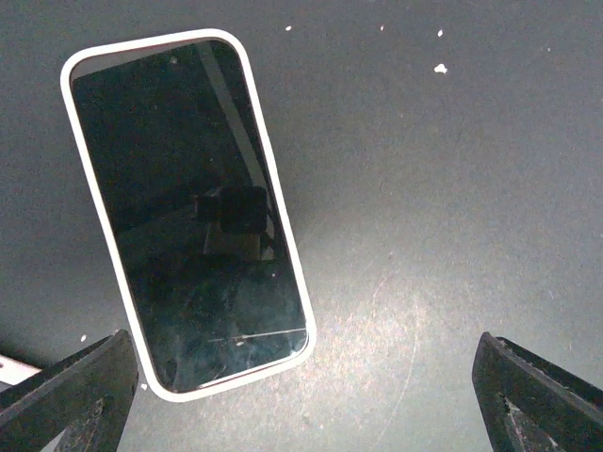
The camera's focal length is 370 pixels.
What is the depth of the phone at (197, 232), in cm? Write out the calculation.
True size: about 15.3 cm
Endpoints: (145, 39), (238, 385)
Apparent size = sqrt((238 - 145)^2 + (385 - 39)^2) = 358 px
Depth = focal length * true size / apparent size = 370 * 15.3 / 358 = 15.8 cm
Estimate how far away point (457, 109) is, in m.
0.190
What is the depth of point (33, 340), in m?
0.156
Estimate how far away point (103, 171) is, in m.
0.150
